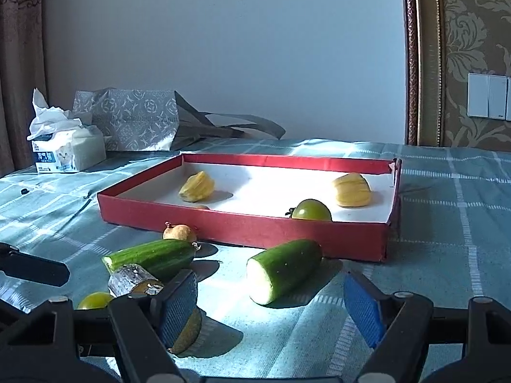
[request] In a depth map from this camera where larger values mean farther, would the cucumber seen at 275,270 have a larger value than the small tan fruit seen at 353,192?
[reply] no
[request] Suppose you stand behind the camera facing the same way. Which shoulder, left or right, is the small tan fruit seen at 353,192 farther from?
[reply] left
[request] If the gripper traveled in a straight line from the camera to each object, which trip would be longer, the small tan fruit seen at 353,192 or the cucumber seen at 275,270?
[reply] the small tan fruit
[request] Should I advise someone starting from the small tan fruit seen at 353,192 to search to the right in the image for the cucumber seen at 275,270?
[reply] no
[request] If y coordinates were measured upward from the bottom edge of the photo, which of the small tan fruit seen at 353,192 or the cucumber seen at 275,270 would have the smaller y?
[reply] the cucumber
